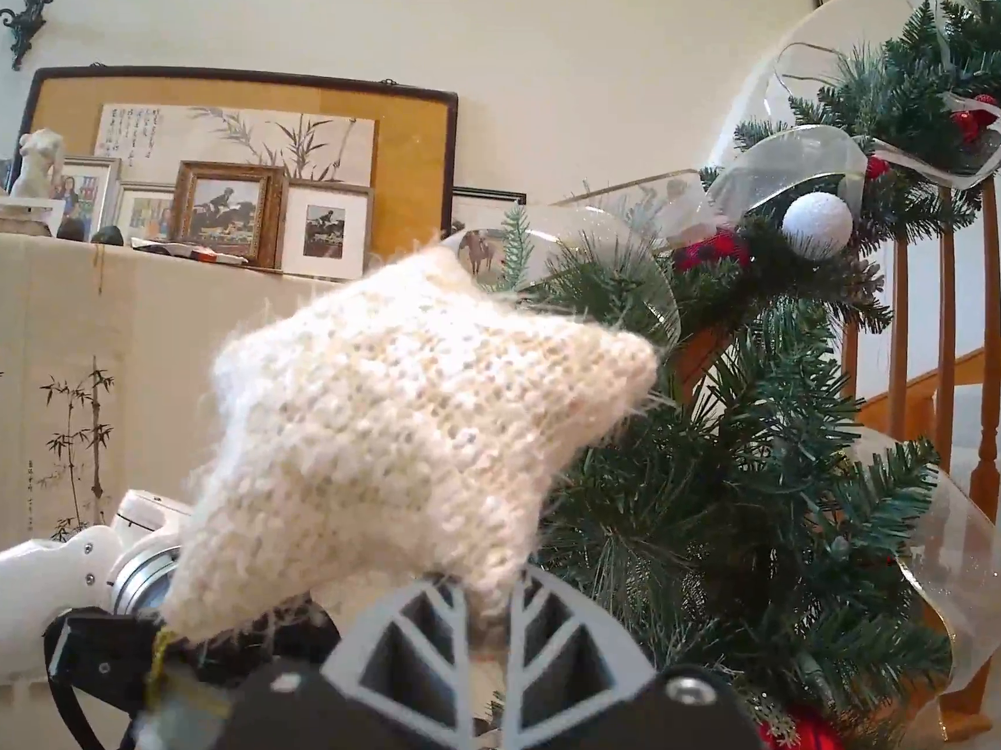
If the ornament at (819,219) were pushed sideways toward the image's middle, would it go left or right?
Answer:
Left
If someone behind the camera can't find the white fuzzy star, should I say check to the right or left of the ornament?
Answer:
Left
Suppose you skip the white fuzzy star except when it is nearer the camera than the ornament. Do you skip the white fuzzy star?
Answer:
No
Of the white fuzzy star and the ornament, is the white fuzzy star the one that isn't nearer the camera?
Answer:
No
